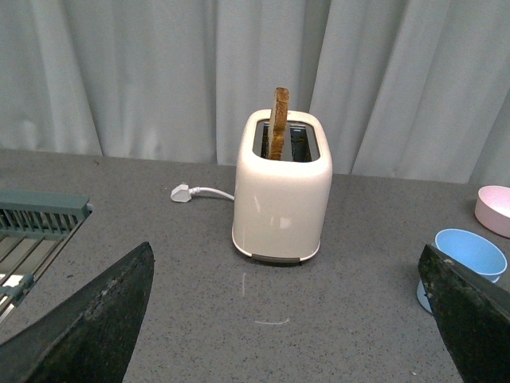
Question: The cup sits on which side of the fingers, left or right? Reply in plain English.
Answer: Right.

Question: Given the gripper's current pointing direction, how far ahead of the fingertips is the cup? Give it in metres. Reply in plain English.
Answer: Approximately 0.254 metres.

